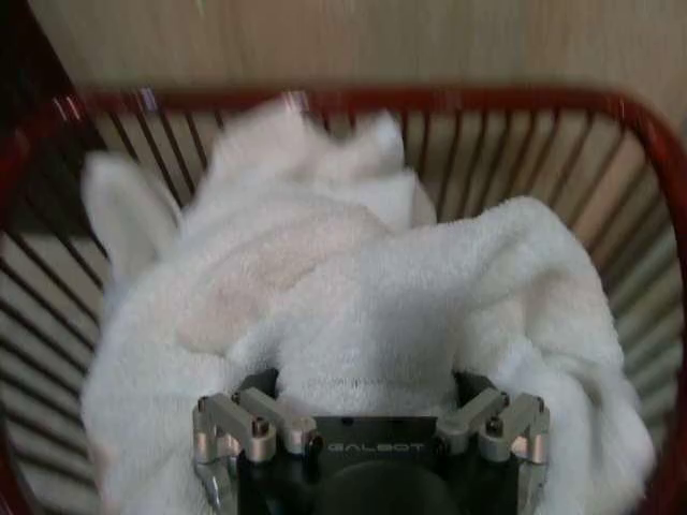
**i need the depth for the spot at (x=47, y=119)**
23.9 centimeters

